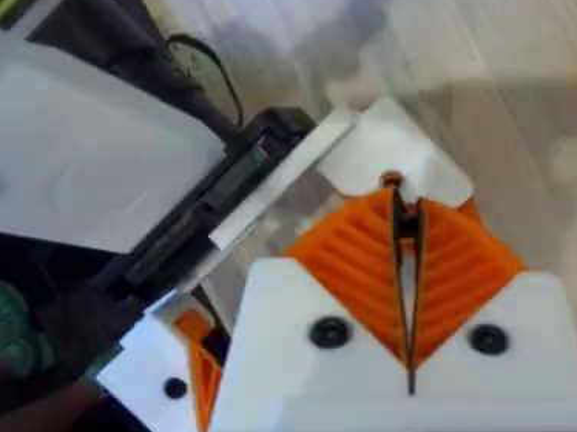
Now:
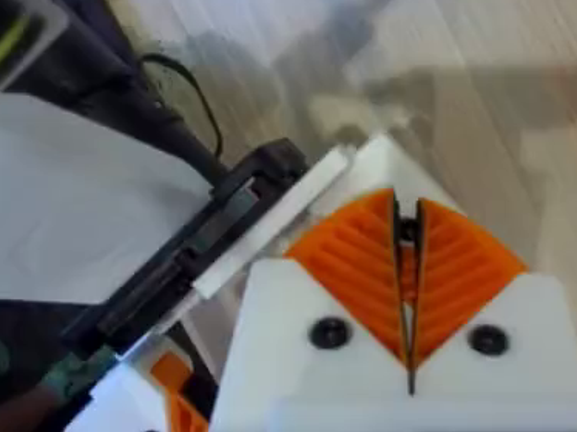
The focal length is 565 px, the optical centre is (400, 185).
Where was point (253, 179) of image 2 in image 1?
[263, 138]
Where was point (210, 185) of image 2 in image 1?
[224, 144]
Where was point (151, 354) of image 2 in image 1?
[175, 308]
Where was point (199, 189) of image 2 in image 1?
[215, 147]
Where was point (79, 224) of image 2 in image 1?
[110, 171]
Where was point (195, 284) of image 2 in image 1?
[212, 236]
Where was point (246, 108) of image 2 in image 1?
[268, 94]
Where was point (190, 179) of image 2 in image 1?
[206, 138]
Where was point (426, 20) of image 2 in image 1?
[438, 5]
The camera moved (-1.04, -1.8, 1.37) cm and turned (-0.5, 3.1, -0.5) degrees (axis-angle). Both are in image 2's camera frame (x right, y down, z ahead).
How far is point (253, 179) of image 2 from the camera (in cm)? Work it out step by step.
Match in image 1: (263, 138)
Lens distortion: small
Without the rotation = (263, 138) rotated by (0.5, -3.1, 0.5) degrees = (230, 131)
Shift in y = 131 - 179 = -48 px
Pixels from centre = 131 - 185 = -54 px
Depth = (focal length * move down - pixels from centre * move ahead) / shift = (565 * (-1.8) - (-54) * 1.37) / (-48) = (-1017 - (-73.98)) / (-48) = -943.02 / (-48) = 19.6 cm
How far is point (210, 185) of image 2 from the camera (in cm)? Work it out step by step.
Match in image 1: (224, 144)
Lens distortion: small
Without the rotation = (224, 144) rotated by (0.5, -3.1, 0.5) degrees = (190, 137)
Shift in y = 137 - 185 = -48 px
Pixels from centre = 137 - 185 = -48 px
Depth = (focal length * move down - pixels from centre * move ahead) / shift = (565 * (-1.8) - (-48) * 1.37) / (-48) = (-1017 - (-65.76)) / (-48) = -951.24 / (-48) = 19.8 cm
